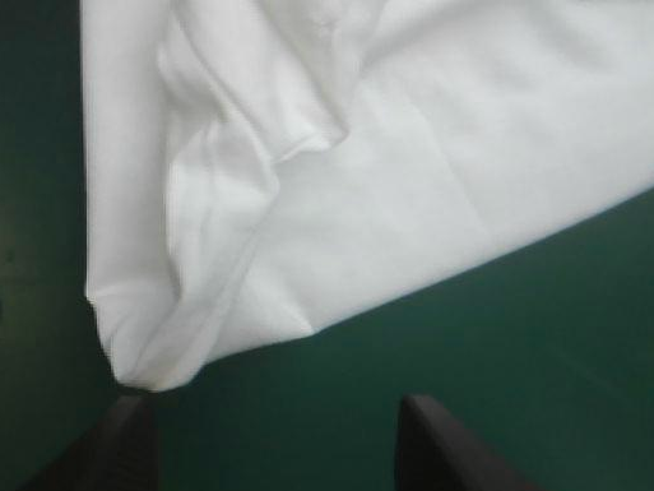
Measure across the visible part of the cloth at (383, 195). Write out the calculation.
Real size ≈ 17.1 cm
Edges: (88, 195), (635, 195)
Size in the image = 635 − 88 = 547 px
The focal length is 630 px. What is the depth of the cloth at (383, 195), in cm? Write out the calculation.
Depth = focal length × real size / size in the image = 630 × 17.1 / 547 = 19.7 cm
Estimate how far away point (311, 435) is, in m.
0.210
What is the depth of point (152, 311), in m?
0.191
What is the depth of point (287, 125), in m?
0.177
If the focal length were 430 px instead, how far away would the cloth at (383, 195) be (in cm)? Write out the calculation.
Depth = focal length × real size / size in the image = 430 × 17.1 / 547 = 13.4 cm
